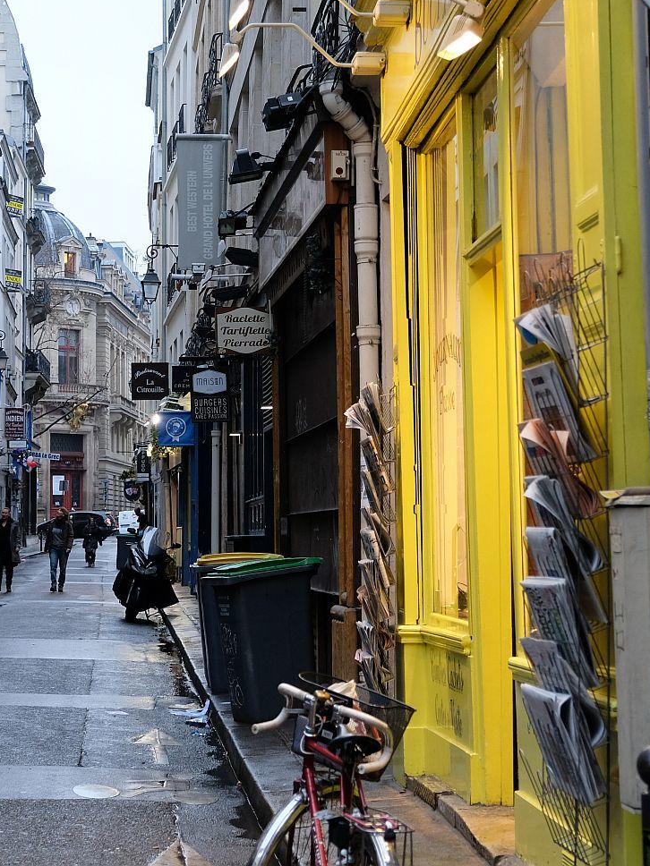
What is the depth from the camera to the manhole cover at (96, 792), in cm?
921.1
